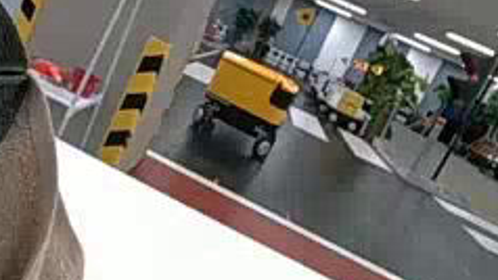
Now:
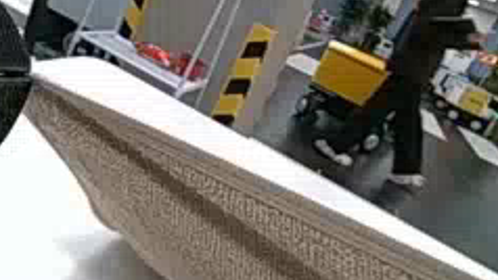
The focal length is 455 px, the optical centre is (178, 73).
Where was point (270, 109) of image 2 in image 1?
[169, 120]
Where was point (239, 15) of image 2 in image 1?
[134, 28]
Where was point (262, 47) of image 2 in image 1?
[158, 61]
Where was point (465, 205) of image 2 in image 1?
[345, 202]
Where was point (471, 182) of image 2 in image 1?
[350, 179]
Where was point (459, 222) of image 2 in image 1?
[341, 219]
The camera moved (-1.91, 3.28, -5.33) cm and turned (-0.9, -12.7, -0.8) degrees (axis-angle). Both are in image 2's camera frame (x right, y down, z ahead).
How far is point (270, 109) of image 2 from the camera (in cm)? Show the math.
In image 1: (169, 120)
Lens distortion: small
With the camera's turn undone = (169, 120) rotated by (0.9, 12.7, 0.8) degrees = (270, 114)
Parallax in y = 114 - 109 = 5 px, too small to triangulate
Depth ≈ 404.7 cm
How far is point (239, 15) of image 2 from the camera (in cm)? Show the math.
In image 1: (134, 28)
Lens distortion: small
With the camera's turn undone = (134, 28) rotated by (0.9, 12.7, 0.8) degrees = (236, 21)
Parallax in y = 21 - 15 = 6 px, too small to triangulate
Depth ≈ 202.2 cm
